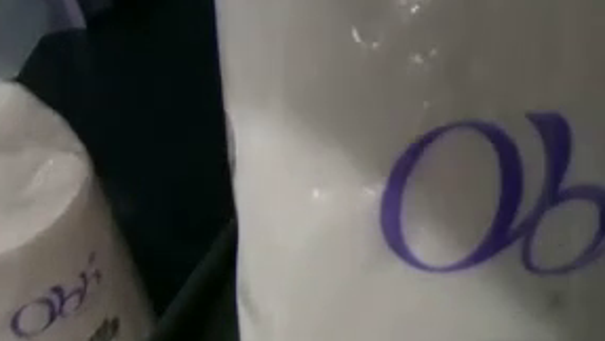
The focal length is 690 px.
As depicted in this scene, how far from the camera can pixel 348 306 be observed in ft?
0.227

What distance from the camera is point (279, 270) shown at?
0.073 m

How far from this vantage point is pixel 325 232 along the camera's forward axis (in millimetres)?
69

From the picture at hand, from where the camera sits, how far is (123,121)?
498mm

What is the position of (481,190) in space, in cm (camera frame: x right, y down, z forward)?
(1.7, 0.2, 6.3)

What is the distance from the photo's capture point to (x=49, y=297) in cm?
20.8

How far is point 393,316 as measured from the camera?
6.7 centimetres

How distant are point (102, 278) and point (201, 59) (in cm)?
34.5

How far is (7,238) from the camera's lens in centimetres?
19.4

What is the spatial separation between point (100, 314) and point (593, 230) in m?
0.193

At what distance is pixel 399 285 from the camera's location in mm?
67

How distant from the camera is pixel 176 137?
0.481m

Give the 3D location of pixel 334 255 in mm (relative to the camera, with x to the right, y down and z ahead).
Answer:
(3, 9, 69)

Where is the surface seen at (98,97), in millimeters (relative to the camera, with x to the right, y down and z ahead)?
(-138, -49, 518)
